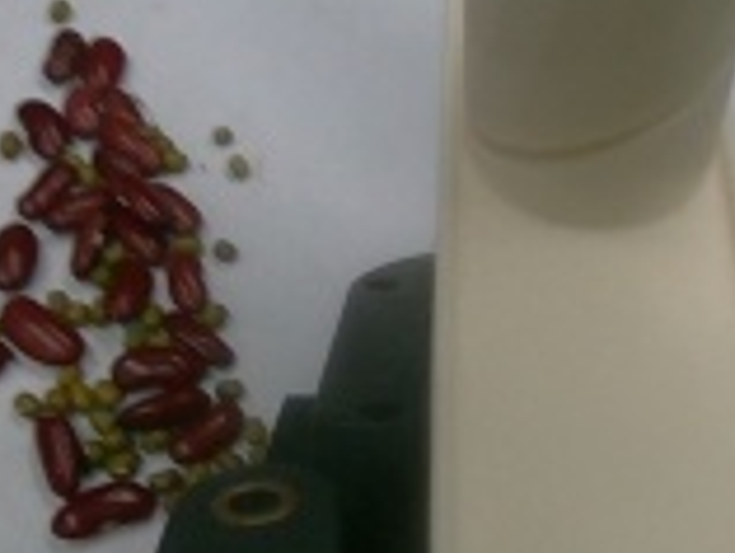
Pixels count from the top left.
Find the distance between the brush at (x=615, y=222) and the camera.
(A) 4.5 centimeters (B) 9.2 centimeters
(B) 9.2 centimeters

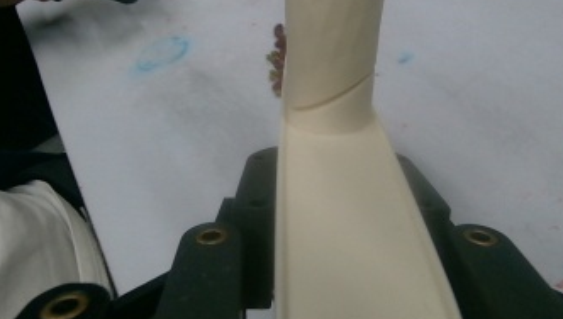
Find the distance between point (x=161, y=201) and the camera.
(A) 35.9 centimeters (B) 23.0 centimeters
(B) 23.0 centimeters

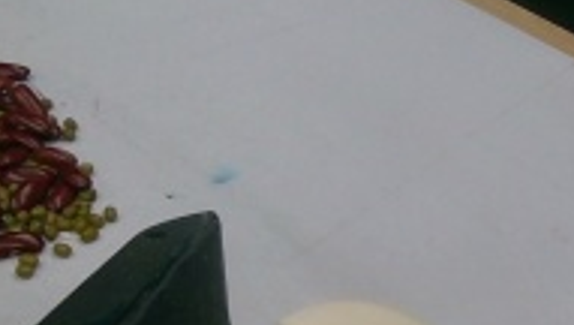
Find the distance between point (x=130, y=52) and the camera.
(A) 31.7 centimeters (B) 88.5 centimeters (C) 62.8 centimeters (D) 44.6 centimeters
(A) 31.7 centimeters

